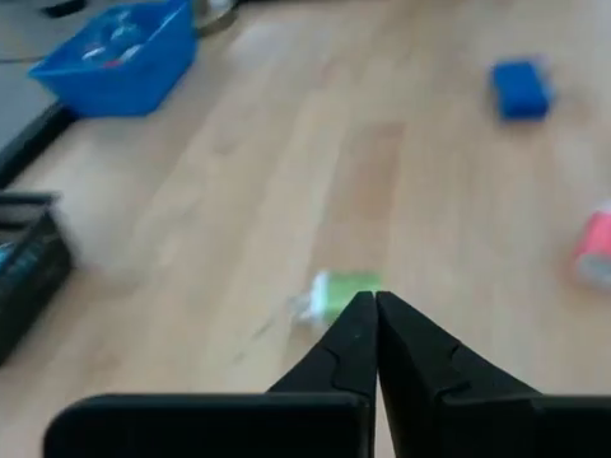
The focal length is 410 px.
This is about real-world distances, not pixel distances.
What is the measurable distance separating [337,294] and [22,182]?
33.6 cm

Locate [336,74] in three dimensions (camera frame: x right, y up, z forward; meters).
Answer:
(0.031, 0.151, 0.402)

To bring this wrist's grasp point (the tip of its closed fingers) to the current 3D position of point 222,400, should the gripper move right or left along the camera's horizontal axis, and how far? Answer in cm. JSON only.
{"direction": "left", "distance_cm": 2.5}

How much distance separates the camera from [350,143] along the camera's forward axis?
32.6 centimetres

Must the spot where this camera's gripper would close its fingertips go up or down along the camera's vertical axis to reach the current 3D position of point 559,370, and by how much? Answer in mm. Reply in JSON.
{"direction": "down", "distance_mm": 45}

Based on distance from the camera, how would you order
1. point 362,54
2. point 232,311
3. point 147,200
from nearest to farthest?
point 232,311 < point 147,200 < point 362,54

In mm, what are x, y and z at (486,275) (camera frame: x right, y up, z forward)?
(101, -26, 223)

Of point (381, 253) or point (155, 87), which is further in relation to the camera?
point (155, 87)

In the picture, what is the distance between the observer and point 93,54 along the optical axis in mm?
436

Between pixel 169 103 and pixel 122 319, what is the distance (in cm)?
25.3

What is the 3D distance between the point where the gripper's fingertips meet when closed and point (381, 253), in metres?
0.143

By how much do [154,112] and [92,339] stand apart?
0.252m

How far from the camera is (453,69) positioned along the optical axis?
1.200 ft

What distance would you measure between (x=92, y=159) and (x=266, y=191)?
18.7 cm

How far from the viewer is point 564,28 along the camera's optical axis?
0.374 meters

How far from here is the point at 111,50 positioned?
464 millimetres

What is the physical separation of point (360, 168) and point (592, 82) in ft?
0.664

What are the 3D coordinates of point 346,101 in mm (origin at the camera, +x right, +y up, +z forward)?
(37, 114, 367)

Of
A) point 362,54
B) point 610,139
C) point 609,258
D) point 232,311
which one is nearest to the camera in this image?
point 609,258

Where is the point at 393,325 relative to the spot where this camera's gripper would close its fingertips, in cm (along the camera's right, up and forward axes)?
(0.1, 0.1, -2.6)

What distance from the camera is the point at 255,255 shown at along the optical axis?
0.269 m

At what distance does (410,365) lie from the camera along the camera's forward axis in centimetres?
6.9

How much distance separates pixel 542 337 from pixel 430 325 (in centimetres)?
14.7

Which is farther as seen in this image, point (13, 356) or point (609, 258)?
point (13, 356)

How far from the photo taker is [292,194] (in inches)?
11.88

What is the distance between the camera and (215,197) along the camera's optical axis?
316 mm

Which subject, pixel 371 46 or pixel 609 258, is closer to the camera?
pixel 609 258
